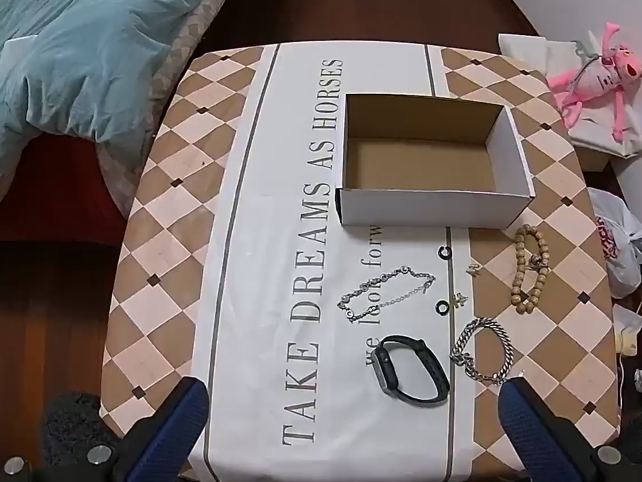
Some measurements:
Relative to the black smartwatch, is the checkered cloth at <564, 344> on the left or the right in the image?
right
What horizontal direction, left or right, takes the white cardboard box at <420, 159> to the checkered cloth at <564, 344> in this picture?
right
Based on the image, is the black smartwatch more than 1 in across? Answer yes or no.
yes
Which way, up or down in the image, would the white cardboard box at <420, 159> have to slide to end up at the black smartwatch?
down
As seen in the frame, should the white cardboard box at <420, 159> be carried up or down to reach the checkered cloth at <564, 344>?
down
